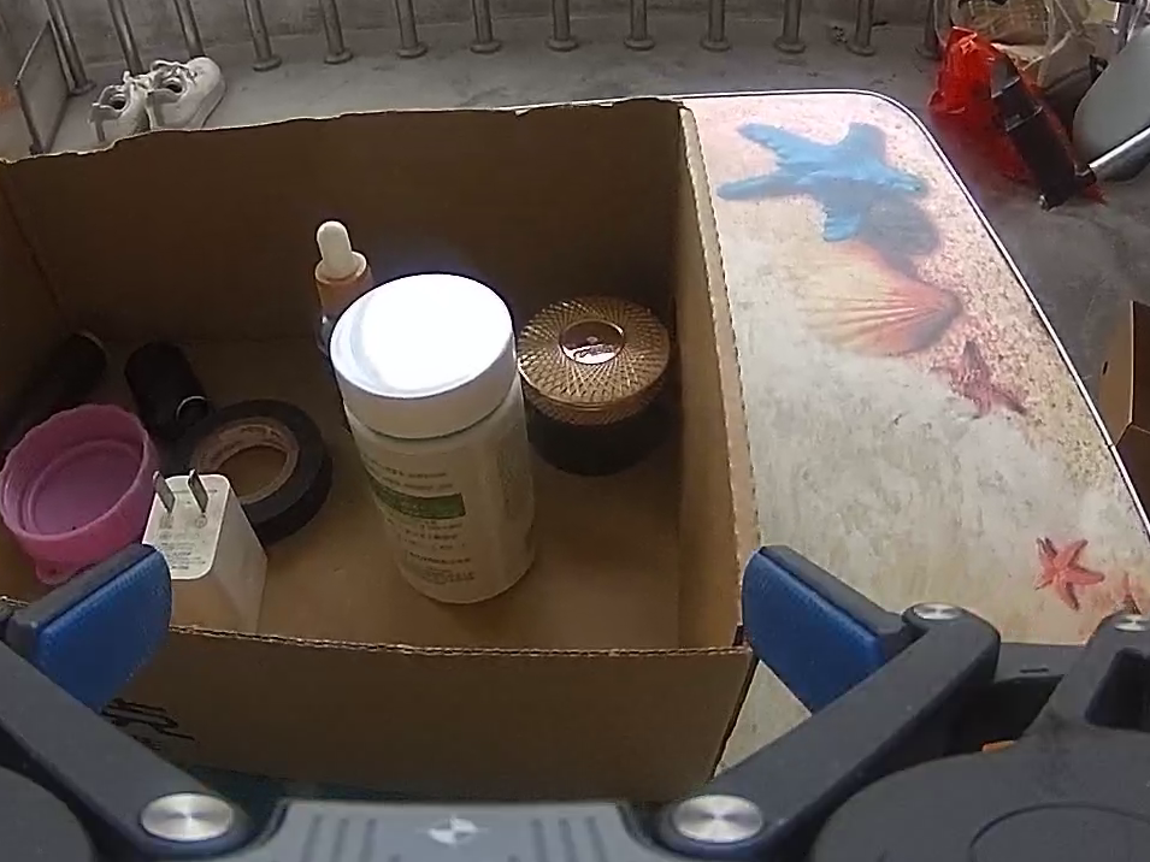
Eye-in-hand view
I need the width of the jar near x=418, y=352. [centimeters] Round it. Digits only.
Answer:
5
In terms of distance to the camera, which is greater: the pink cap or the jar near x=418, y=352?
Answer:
pink cap
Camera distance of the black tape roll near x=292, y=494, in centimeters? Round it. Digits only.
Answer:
34
